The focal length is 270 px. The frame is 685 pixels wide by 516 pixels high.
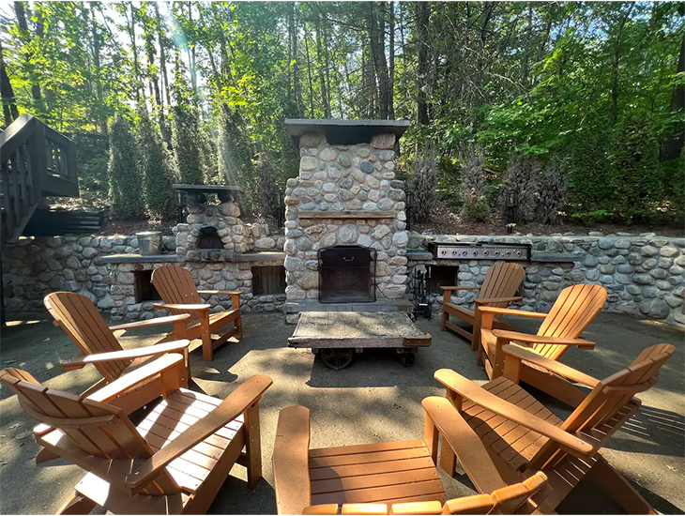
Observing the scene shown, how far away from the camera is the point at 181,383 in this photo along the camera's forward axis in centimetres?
194

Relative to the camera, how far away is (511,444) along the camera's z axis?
1483mm

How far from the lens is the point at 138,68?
10.4 metres

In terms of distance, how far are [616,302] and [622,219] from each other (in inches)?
70.9

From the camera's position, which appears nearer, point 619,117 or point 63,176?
point 63,176

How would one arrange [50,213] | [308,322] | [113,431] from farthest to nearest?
[50,213] > [308,322] > [113,431]

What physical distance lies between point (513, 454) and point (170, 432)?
1.88 m

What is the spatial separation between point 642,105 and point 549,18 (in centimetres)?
392

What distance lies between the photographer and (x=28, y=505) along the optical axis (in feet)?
4.86

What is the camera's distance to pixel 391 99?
8.04m

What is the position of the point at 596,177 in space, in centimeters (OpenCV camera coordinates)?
(489, -155, 517)

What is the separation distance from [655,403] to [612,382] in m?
2.01

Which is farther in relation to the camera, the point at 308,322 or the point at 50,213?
the point at 50,213

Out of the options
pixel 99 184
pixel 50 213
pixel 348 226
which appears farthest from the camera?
pixel 99 184

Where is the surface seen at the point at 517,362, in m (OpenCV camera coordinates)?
(1.30, 0.78, 1.99)

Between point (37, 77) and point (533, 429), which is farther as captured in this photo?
point (37, 77)

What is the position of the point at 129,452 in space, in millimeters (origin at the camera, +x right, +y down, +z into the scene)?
(-877, 803, 1107)

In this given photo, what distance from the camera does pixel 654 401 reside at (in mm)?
2342

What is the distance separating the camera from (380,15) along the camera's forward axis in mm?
7941

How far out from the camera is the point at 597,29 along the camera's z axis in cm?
707

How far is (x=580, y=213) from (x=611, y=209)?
18.3 inches

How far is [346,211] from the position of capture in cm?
407

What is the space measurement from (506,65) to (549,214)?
5876 mm
